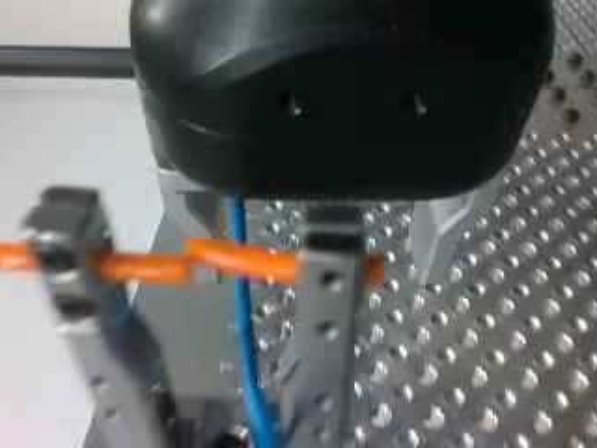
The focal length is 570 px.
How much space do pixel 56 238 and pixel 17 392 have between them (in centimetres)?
117.7

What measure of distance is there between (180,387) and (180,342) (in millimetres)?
23

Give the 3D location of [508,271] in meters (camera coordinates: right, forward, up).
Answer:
(0.102, 0.281, -0.023)

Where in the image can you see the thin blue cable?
[243, 280]

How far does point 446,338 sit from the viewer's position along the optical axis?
24.9 cm

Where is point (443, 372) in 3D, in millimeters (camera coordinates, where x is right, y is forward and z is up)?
(60, 235, -61)

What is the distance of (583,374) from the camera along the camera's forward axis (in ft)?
0.774

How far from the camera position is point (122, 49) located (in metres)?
0.527

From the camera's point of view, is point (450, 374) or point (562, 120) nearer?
point (450, 374)

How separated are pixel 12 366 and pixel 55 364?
86 millimetres

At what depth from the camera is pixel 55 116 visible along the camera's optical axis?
1794 millimetres

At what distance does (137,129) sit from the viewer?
5.680ft

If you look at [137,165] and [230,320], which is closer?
[230,320]

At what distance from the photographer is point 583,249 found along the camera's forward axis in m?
0.293

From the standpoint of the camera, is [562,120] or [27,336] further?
[27,336]

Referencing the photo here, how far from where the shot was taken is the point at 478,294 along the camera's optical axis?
27.0 cm

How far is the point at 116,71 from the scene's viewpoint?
544mm

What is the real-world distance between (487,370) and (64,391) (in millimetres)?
1005
